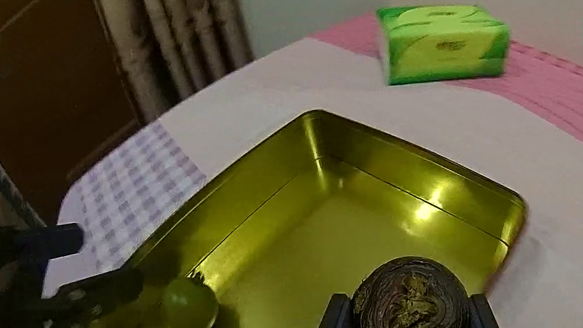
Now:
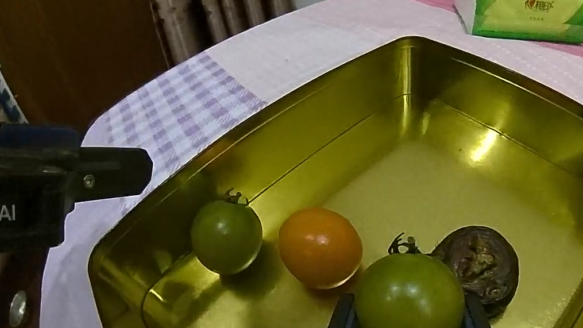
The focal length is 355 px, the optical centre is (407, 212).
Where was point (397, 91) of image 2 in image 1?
[310, 156]
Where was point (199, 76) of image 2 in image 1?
[153, 147]
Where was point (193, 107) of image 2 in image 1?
[149, 179]
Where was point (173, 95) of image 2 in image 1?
[132, 166]
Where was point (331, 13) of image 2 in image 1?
[266, 72]
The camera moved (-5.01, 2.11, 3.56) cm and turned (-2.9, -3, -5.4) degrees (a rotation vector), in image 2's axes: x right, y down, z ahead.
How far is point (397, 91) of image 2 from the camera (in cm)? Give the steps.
Match in image 1: (310, 156)
Lens distortion: small
Corrected for the turn = (310, 156) rotated by (2.9, 3, 5.4) degrees = (335, 130)
Shift in x = 335 − 397 = -62 px
Pixels from centre = 335 − 407 = -72 px
Depth = (focal length × move right − pixels from centre × move ahead) / shift = (355 × (-5.01) − (-72) × 3.56) / (-62) = (-1778.55 − (-256.32)) / (-62) = -1522.23 / (-62) = 24.6 cm
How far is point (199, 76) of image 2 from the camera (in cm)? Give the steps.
Match in image 1: (153, 147)
Lens distortion: too large to triangulate
Depth by eye ≈ 29.0 cm
